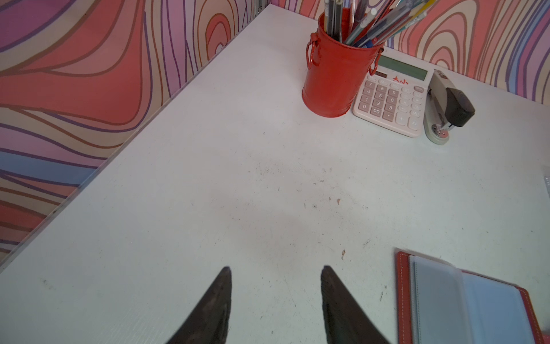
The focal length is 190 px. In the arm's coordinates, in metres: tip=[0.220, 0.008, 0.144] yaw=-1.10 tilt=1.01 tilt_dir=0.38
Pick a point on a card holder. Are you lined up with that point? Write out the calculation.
Card holder: at (462, 304)
Where the gripper would land if lowered vertically: (259, 285)
Error right in the image ~ 0.226 m
Error up in the image ~ -0.020 m
Image right, in the arm's axes = (cos(yaw), sin(yaw)) = (cos(-1.10), sin(-1.10)) = (0.454, -0.891)
Image up, in the arm's axes = (-sin(yaw), cos(yaw)) = (0.891, 0.454)
Move = error right * image right + error up * image up = 0.226 * (0.454, -0.891) + (-0.020) * (0.891, 0.454) = (0.085, -0.210) m
New position = tip + move = (0.220, 0.008) + (0.085, -0.210) = (0.305, -0.202) m
Distance to move = sqrt(0.085**2 + (-0.210)**2) = 0.227 m
Lined up (within 0.02 m)? 0.227 >= 0.02, so no
